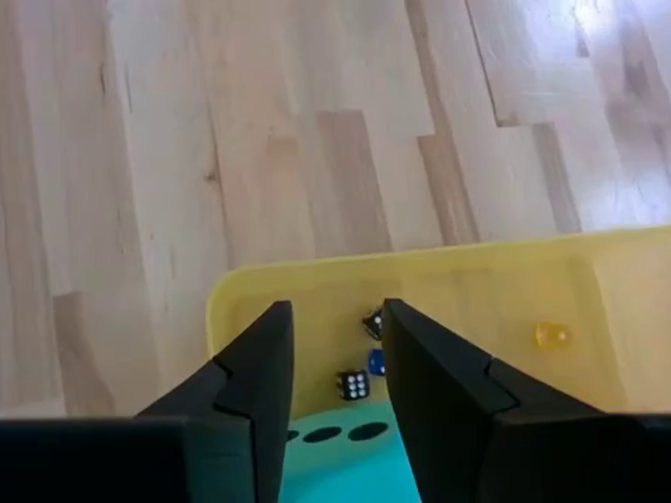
distance from the surface at (58, 257) to the surface at (562, 254): 0.29 metres.
more remote of the surface at (585, 377) and the surface at (498, 460): The surface at (585, 377).
spatial distance the surface at (498, 460) to the surface at (118, 271): 0.21 metres.
est. distance the surface at (632, 391) to the surface at (585, 377): 0.04 metres.
camera depth of the surface at (118, 271): 0.22 metres.
the surface at (445, 187) observed depth: 0.28 metres.
depth order the surface at (632, 391) vs the surface at (58, 257) - farther: The surface at (632, 391).
camera-to-surface at (562, 254) distance: 0.29 metres.
